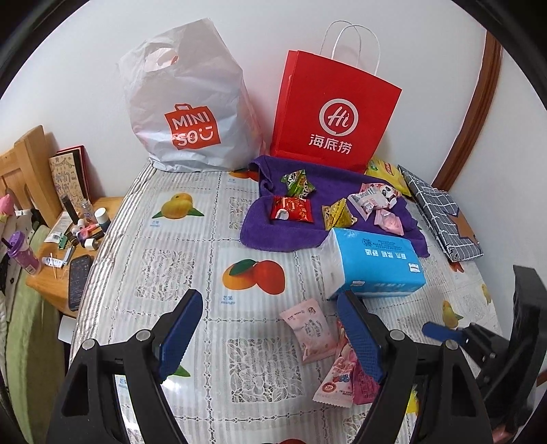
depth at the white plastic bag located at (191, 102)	273mm
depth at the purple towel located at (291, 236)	291mm
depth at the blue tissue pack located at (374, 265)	246mm
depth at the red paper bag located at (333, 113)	351mm
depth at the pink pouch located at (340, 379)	163mm
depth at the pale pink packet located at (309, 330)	217mm
